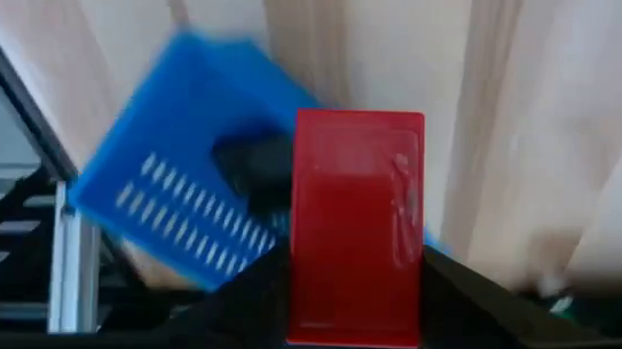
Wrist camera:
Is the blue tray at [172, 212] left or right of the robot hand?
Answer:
Left.
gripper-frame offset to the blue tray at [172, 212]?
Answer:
Left 0.093 meters, down 0.027 meters, forward 0.099 meters.
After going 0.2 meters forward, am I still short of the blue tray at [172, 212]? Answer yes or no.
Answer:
No.
